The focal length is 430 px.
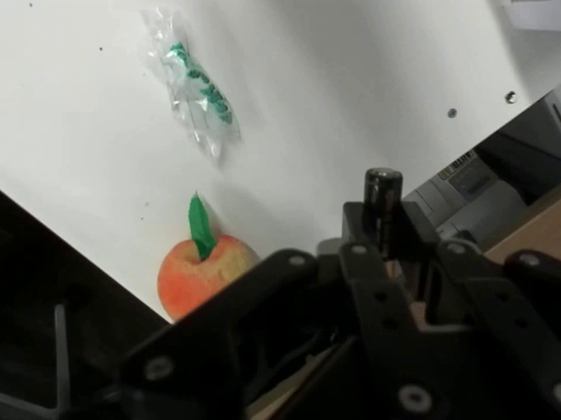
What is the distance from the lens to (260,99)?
323mm

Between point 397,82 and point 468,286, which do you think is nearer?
point 468,286

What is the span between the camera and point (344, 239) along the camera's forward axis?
15.1cm

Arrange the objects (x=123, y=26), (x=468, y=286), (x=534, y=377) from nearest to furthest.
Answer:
(x=534, y=377)
(x=468, y=286)
(x=123, y=26)

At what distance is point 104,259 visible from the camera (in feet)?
1.197

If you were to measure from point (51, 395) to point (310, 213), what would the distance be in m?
1.481

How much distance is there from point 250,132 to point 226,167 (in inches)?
1.35

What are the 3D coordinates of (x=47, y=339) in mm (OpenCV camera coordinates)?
(-731, 407, 1393)

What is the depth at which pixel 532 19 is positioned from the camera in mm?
292

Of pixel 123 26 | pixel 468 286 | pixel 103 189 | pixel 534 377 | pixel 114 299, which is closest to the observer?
pixel 534 377

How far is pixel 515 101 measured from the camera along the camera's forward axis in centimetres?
34.1

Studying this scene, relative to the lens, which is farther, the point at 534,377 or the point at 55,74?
the point at 55,74

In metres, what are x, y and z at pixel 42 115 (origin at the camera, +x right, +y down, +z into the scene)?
(-0.167, -0.067, 0.314)

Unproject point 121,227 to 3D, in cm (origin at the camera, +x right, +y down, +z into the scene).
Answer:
(-12.8, 1.4, 35.4)

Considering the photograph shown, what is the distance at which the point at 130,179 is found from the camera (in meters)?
0.339

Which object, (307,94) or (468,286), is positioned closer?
(468,286)

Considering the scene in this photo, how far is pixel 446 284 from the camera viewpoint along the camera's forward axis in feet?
0.379

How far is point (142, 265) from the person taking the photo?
37.1cm

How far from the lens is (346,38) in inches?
12.26

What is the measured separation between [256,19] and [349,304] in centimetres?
25.9

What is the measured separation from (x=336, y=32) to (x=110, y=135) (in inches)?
7.14

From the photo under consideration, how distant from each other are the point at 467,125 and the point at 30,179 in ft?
1.125

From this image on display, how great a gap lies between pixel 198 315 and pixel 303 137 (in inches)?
10.11
